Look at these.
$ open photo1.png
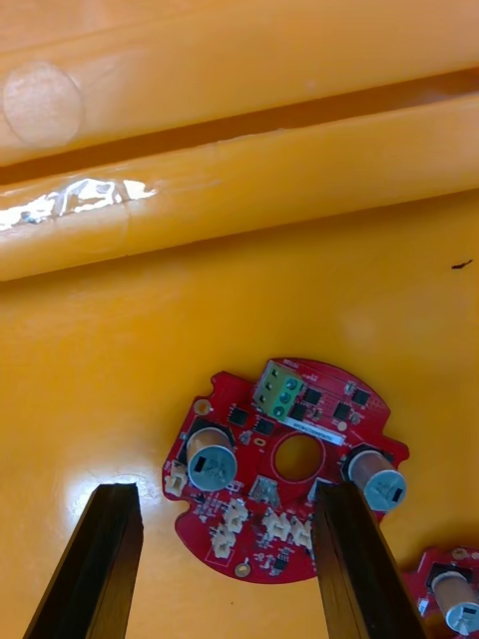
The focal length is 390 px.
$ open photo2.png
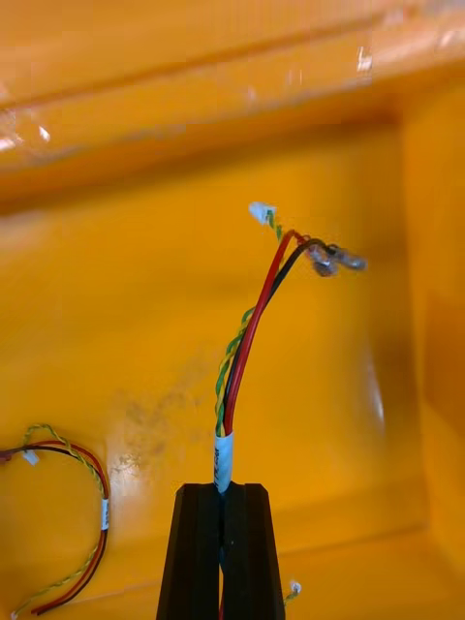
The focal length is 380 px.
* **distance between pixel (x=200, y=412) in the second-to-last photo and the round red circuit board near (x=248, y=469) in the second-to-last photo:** 29mm.
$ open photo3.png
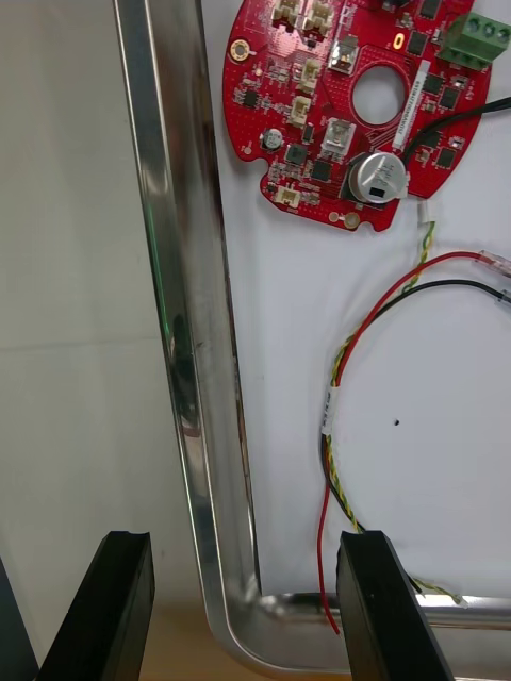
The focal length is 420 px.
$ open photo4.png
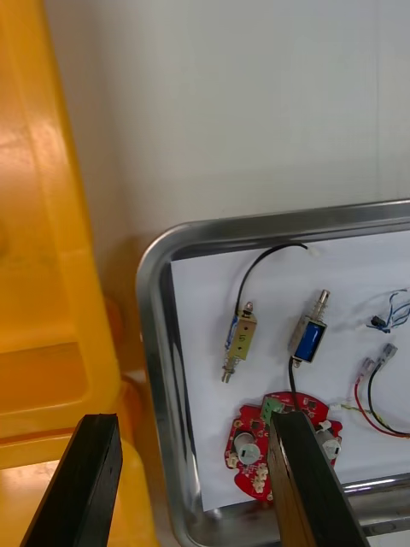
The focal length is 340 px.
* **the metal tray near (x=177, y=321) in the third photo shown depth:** 153mm.
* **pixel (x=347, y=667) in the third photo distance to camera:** 193mm.
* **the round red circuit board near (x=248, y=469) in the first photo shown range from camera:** 145mm.
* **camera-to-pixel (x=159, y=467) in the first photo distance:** 153mm.
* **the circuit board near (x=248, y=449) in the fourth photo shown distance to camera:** 237mm.
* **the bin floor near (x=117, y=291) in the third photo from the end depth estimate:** 202mm.
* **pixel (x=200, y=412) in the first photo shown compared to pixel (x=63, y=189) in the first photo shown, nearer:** Pixel (x=63, y=189) in the first photo shown.
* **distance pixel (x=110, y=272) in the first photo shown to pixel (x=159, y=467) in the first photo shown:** 79mm.
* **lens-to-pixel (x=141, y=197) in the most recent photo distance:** 216mm.
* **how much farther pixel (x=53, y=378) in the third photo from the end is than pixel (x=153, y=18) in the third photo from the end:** 101mm.
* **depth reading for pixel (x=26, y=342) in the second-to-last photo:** 200mm.
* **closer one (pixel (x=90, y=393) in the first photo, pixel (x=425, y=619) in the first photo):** Pixel (x=90, y=393) in the first photo.
